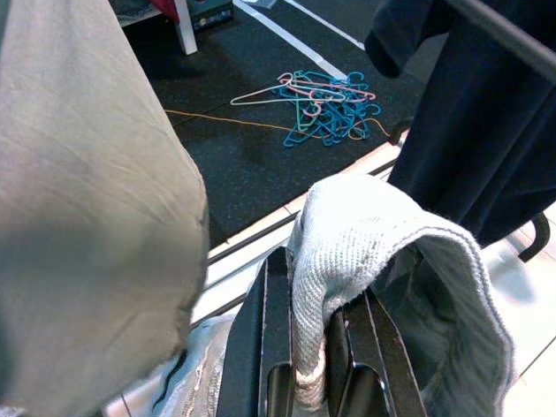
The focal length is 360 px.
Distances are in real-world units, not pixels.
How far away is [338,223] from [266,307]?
23 mm

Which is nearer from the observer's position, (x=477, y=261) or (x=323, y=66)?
(x=477, y=261)

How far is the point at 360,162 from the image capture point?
1109 mm

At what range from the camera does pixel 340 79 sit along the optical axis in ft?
4.386

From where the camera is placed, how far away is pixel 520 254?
917 millimetres

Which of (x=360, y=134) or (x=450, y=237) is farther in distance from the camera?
(x=360, y=134)

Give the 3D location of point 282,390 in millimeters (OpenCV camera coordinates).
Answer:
(1, 33, 65)

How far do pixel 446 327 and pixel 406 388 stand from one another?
36 millimetres

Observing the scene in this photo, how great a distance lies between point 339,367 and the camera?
7.0 cm

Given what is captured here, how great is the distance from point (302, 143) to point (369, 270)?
3.623 feet

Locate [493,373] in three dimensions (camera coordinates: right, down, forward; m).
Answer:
(0.048, 0.037, 0.079)

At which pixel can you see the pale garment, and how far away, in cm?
[385, 253], 6.9 cm

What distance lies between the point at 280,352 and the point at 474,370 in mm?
49

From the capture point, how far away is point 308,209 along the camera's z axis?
93 millimetres

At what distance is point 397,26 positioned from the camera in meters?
0.418

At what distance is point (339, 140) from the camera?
1152 millimetres

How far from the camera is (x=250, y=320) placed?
74 mm
